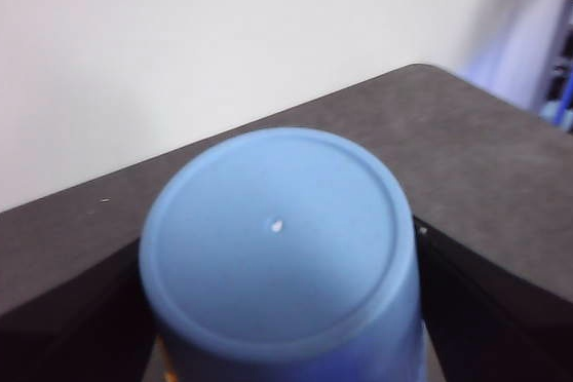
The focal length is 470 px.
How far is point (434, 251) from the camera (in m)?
0.11
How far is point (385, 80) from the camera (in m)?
1.01
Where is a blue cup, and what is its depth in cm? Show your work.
Position in the image: (279, 267)
Opposite edges: (140, 256), (415, 256)
Apparent size = 415 - 140 = 275 px
Real size: about 5.5 cm
Depth = focal length * real size / apparent size = 470 * 5.5 / 275 = 9.4 cm
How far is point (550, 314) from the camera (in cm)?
8.0
